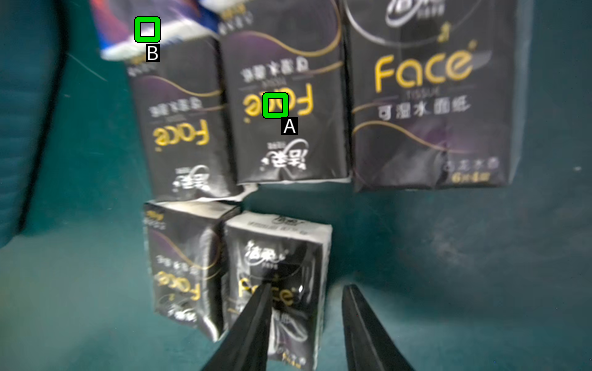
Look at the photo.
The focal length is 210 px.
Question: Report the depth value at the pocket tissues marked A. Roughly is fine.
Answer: The depth is 0.08 metres.

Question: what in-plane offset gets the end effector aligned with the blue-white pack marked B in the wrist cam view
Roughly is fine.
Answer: 0.06 metres to the left and 0.10 metres up, roughly.

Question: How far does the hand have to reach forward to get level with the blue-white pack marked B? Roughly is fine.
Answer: 0.03 metres in the pointing direction.

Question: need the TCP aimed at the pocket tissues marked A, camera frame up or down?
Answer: Direction: up.

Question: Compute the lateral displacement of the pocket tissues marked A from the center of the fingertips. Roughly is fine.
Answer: 0.01 metres to the left or so.

